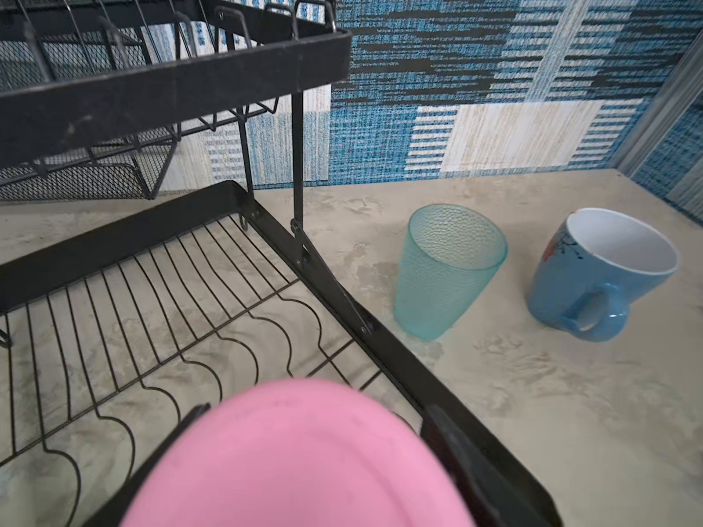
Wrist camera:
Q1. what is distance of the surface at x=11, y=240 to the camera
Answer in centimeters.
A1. Roughly 34.4 centimeters.

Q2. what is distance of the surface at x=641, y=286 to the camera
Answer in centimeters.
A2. Roughly 27.0 centimeters.

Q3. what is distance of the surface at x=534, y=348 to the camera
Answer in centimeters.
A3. Roughly 32.5 centimeters.

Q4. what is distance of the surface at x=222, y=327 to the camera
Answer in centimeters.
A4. Roughly 28.8 centimeters.

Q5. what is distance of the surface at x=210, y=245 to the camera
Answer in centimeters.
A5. Roughly 36.1 centimeters.

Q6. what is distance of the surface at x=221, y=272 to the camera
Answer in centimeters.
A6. Roughly 33.5 centimeters.

